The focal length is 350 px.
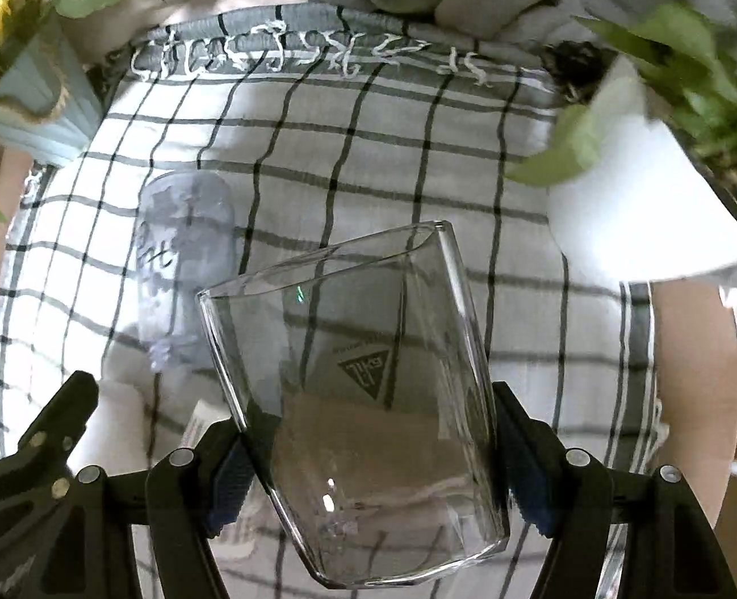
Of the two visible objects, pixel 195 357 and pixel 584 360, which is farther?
pixel 584 360

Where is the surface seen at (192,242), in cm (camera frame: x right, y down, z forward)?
(-10.2, -3.2, 18.2)

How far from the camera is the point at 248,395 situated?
8.4 centimetres

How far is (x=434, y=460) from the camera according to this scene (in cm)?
7.9

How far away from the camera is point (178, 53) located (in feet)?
0.860

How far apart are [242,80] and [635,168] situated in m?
0.329

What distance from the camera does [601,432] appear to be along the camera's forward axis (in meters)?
0.212

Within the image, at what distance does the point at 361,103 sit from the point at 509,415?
272mm

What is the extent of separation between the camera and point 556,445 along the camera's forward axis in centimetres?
7.4

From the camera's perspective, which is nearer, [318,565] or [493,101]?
[318,565]

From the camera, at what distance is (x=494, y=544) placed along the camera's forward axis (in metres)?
0.073

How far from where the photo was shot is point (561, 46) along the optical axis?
0.216m

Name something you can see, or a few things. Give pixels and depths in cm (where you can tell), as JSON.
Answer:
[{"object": "checked cloth", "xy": [351, 144], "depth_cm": 25.9}, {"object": "clear glass cup", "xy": [357, 388]}]

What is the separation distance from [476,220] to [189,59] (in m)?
0.335

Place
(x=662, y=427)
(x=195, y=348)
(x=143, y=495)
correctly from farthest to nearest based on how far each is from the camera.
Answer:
(x=662, y=427)
(x=195, y=348)
(x=143, y=495)

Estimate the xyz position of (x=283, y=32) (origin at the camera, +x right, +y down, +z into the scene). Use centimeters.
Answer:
(-8.0, -24.5, 24.6)

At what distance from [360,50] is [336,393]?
29.9 centimetres

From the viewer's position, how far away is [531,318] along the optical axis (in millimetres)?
231
